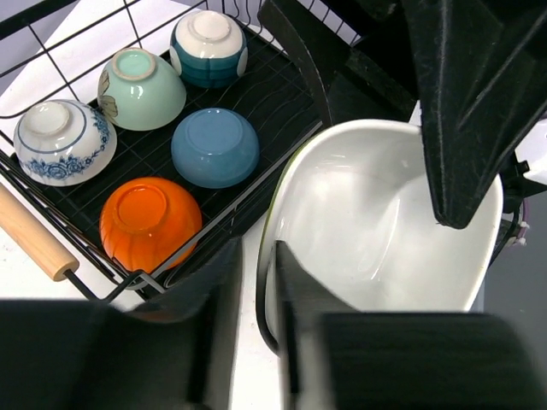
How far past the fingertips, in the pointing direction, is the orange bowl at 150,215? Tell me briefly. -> Estimated 13.5cm.
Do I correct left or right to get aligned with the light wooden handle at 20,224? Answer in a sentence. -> I'd say left.
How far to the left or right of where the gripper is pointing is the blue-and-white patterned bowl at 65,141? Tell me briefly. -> Roughly 23.5cm to the left.
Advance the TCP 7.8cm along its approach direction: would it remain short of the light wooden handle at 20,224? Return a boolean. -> False
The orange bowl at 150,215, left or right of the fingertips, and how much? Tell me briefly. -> 12.5cm to the left, more or less.
